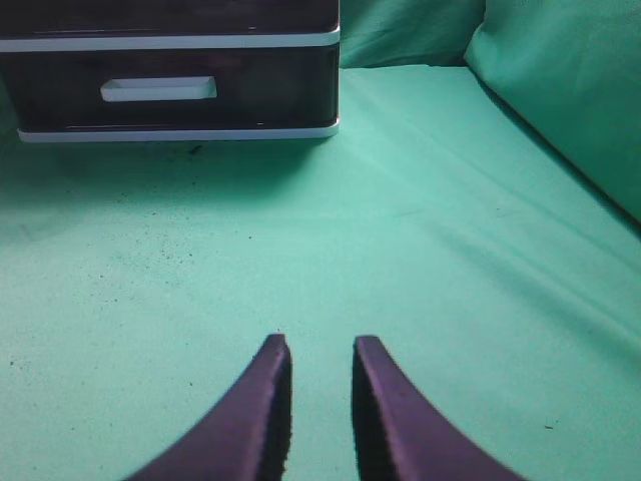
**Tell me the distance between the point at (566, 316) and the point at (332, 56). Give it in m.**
approximately 0.284 meters

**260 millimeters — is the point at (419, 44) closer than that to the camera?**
no

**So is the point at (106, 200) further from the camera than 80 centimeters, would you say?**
no

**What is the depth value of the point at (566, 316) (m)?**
approximately 0.287 meters

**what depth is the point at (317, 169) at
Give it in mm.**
approximately 430 millimeters

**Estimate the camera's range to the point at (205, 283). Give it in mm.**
approximately 320 millimeters

